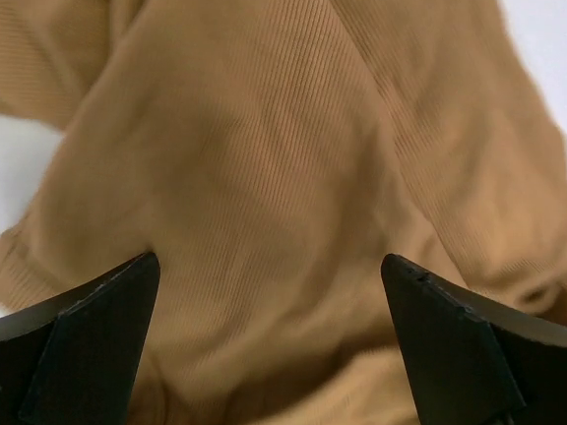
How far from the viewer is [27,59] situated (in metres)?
0.120

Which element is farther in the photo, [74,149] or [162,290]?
[162,290]

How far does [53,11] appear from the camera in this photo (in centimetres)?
11.2

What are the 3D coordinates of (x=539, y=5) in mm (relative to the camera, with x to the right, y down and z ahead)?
(111, -90, 167)

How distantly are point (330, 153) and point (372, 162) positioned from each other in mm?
16

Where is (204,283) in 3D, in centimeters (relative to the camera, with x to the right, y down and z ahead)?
(-3.2, 2.8, 15.2)

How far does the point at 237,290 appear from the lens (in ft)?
0.509

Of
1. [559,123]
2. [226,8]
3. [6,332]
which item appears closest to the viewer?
[6,332]

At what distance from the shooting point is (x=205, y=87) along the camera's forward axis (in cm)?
12.3

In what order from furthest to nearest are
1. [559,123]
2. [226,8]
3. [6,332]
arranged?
1. [559,123]
2. [226,8]
3. [6,332]

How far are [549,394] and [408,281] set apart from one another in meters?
0.065

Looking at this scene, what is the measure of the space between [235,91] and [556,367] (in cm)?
10.9

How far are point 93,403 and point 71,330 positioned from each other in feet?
0.081

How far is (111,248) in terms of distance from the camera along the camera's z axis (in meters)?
0.144

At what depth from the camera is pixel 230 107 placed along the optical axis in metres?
0.127

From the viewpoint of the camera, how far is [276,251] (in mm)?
151

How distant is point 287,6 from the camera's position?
0.403 ft

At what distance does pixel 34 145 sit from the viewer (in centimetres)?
15.0

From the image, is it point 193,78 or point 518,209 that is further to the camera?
point 518,209

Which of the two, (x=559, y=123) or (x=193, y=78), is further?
(x=559, y=123)

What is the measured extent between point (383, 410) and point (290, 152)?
129 mm

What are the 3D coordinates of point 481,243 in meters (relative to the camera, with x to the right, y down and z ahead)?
(0.088, 0.014, 0.171)

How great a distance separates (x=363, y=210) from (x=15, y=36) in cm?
12.9
